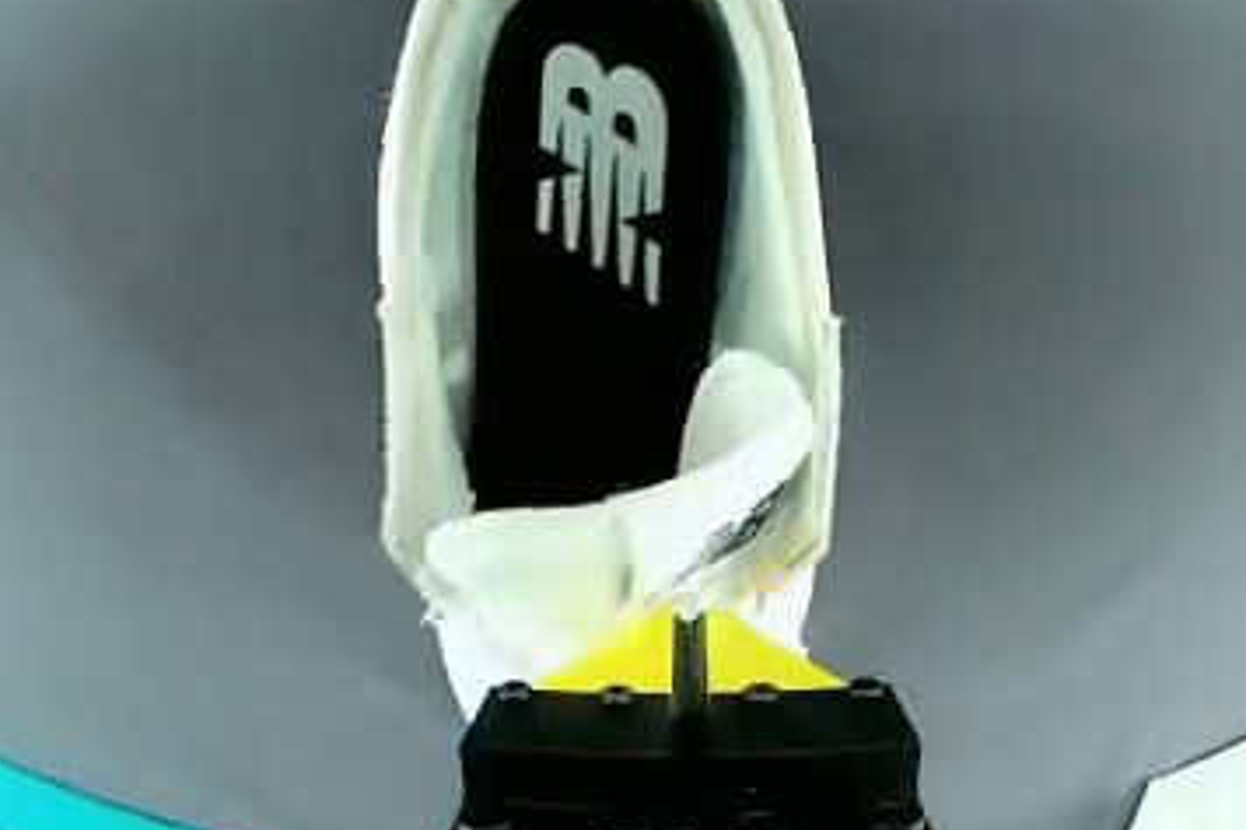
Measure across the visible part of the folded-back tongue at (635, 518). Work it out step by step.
Real size ≈ 6.3 cm
Opposite edges: (478, 614), (810, 412)
Size in the image = √((810 − 478)² + (614 − 412)²) = 389 px
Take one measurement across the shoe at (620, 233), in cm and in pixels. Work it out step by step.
Real size ≈ 8.0 cm
Opposite edges: (379, 236), (820, 231)
Size in the image = √((820 − 379)² + (236 − 231)²) = 441 px
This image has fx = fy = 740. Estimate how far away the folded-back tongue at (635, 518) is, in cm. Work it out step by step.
Depth = focal length × real size ÷ size in the image = 740 × 6.3 ÷ 389 = 12.0 cm
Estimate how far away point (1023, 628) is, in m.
0.243
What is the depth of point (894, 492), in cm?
22.8
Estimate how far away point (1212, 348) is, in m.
0.230
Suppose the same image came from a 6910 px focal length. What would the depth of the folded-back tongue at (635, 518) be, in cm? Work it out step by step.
Depth = focal length × real size ÷ size in the image = 6910 × 6.3 ÷ 389 = 111.9 cm
